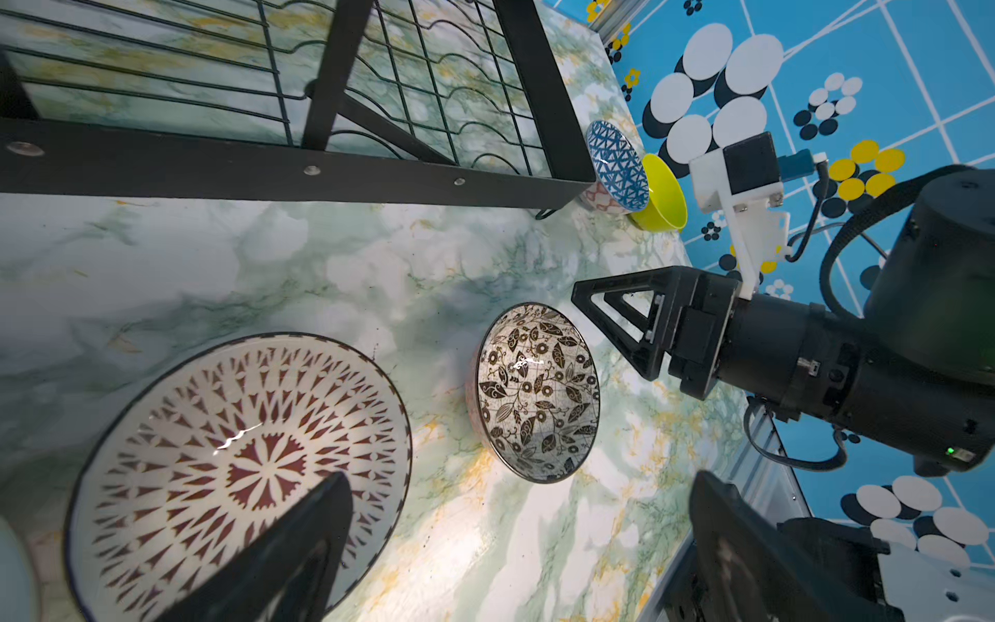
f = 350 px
Estimate the left/right move needed to align the gripper with the geometric bowl at pixel [214, 457].
147 mm left.
Is the geometric bowl at pixel [214, 457] still farther away than 20 mm along the line the tool tip is pointing? Reply YES or NO.
YES
